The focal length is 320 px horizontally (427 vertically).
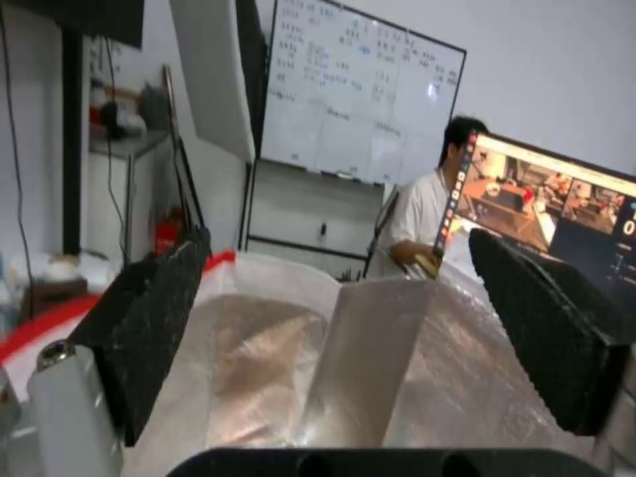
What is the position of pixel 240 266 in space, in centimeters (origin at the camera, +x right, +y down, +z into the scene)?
(-7.1, 2.0, 29.0)

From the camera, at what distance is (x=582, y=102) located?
3.060 meters

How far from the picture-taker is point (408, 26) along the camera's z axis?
8.801ft

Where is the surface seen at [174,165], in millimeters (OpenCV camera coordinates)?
(-1138, -422, 2515)

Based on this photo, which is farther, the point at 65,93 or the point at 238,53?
the point at 238,53

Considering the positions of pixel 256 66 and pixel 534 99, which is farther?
pixel 534 99

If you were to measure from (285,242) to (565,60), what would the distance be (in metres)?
2.855

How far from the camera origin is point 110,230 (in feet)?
5.160

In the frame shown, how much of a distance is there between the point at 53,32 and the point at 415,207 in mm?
1604

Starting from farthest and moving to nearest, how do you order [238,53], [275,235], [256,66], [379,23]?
[275,235] → [379,23] → [256,66] → [238,53]

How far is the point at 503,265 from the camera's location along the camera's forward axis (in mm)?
104

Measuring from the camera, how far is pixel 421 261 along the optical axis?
5.084 ft

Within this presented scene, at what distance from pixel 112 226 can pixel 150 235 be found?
2.124ft

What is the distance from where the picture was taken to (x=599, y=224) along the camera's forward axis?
38.73 inches

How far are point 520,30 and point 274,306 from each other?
3400mm

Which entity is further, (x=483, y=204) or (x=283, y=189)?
(x=283, y=189)

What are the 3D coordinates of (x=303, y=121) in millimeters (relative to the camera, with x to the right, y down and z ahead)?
(-141, -709, 2640)

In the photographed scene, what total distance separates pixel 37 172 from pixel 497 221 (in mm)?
1514

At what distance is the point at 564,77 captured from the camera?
2978 mm

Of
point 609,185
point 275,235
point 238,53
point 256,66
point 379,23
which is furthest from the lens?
point 275,235

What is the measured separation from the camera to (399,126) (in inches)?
112.03

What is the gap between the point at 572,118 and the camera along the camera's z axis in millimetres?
3084

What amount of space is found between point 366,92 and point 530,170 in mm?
1815
